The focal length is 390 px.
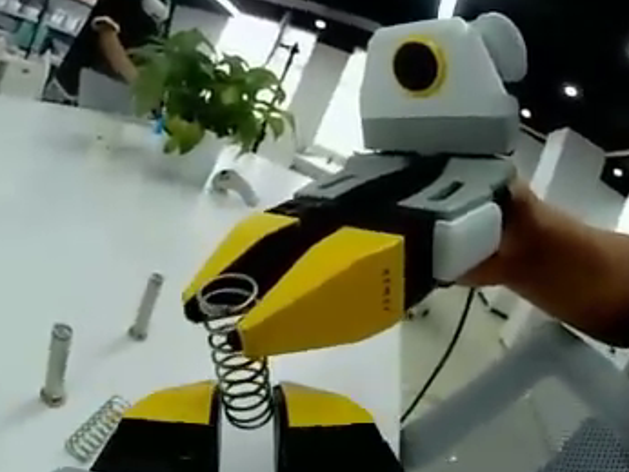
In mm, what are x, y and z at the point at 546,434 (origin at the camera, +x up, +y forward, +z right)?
(-151, 223, 180)

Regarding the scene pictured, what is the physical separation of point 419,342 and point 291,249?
3262 mm

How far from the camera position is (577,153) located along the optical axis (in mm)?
3959

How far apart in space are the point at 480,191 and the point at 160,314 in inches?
11.53

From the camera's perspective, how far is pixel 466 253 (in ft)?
0.392

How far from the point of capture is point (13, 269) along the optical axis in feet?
0.850

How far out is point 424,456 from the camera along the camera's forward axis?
0.291 meters

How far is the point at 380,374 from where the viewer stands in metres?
0.405

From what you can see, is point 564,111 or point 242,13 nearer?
point 564,111

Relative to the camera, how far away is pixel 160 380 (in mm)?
251

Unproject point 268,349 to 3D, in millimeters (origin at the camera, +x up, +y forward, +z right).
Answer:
(-27, 89, -11)

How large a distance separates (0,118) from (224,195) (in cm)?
56.6

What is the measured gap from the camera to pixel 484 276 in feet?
0.712

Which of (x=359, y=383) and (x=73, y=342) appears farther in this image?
(x=359, y=383)

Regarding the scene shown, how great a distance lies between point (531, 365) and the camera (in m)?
0.275

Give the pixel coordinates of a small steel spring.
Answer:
(239, 363)

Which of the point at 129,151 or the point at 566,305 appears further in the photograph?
the point at 129,151

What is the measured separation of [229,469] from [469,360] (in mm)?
3416
